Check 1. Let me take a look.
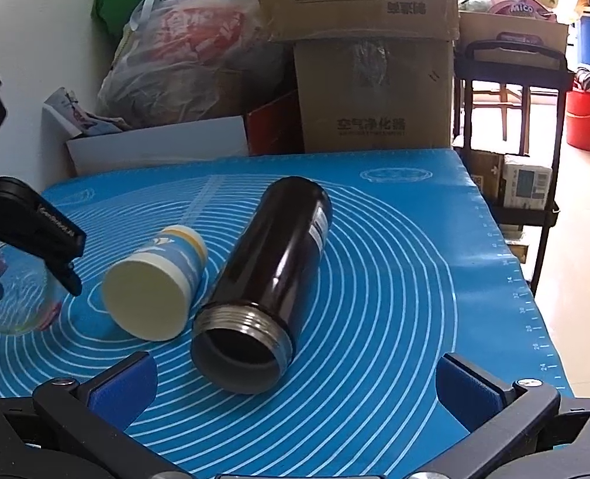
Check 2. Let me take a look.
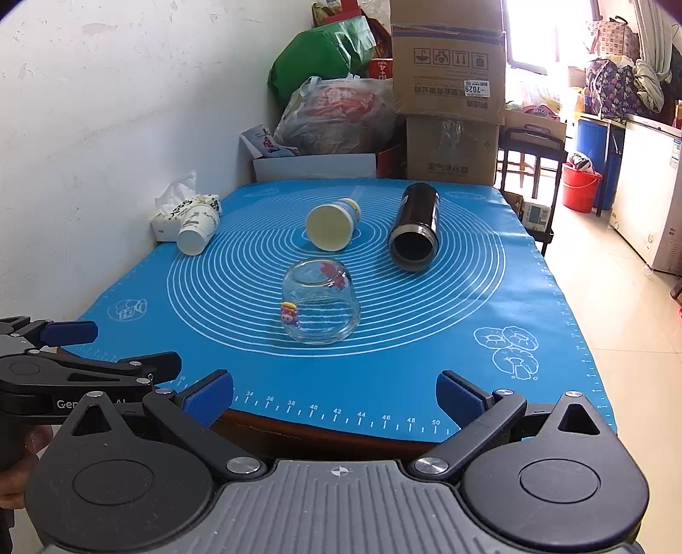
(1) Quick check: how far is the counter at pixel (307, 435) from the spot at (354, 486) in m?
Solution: 0.194
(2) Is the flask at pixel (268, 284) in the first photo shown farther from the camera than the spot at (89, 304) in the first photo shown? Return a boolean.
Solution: False
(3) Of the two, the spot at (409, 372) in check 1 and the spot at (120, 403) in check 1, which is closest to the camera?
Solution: spot at (120, 403) in check 1
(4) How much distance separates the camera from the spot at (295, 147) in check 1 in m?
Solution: 0.756
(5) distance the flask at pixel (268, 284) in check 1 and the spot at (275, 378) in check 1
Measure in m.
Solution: 0.057
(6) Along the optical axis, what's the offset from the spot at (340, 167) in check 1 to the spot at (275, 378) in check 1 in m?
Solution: -0.339
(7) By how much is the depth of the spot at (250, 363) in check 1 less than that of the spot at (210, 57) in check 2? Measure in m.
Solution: 0.330
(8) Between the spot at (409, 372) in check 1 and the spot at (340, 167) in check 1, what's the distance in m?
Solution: 0.370
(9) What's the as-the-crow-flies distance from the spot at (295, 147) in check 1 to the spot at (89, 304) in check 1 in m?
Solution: 0.485
